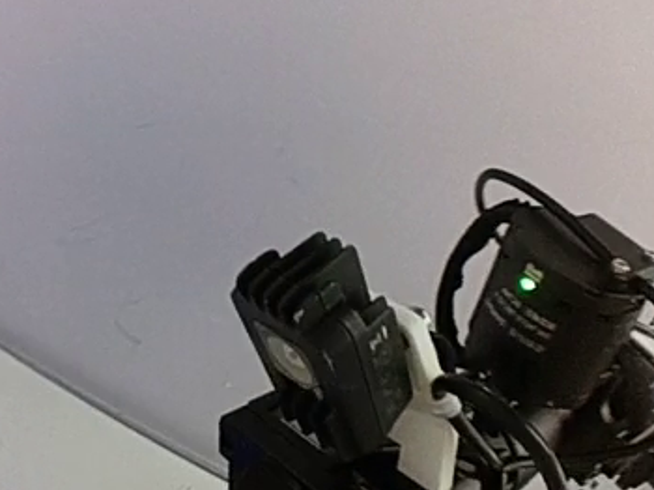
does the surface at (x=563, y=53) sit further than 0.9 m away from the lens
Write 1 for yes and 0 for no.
0

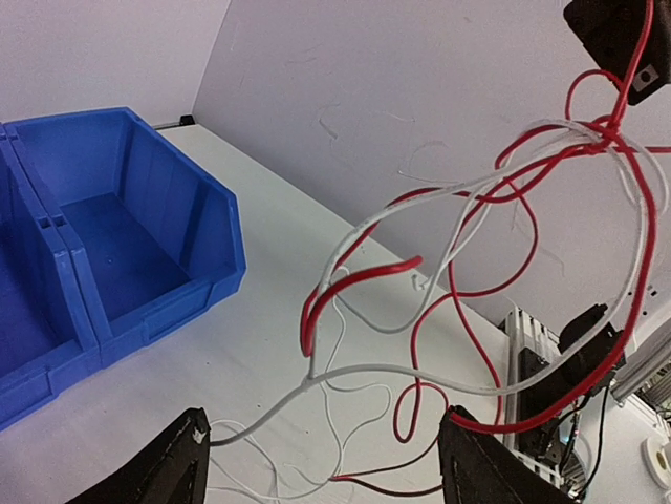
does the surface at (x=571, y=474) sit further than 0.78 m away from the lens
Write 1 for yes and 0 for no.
0

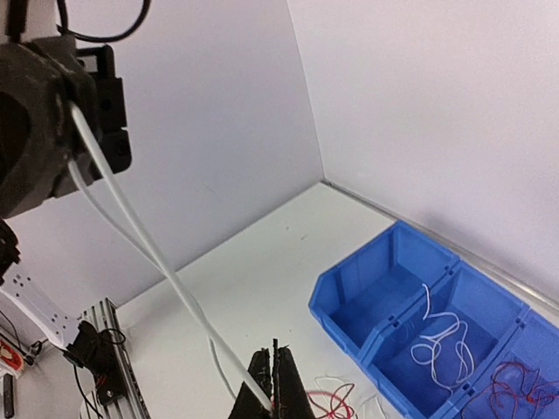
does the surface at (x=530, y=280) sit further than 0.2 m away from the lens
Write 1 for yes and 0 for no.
1

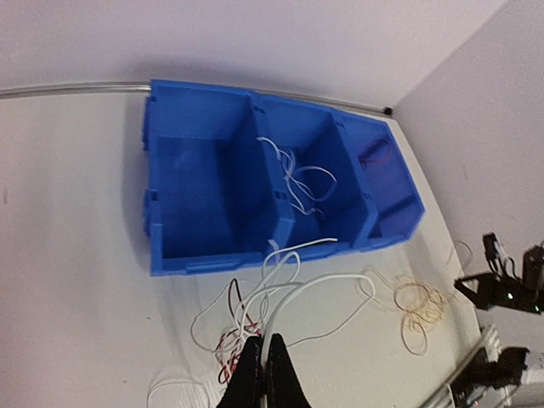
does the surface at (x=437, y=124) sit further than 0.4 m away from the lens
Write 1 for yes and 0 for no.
1

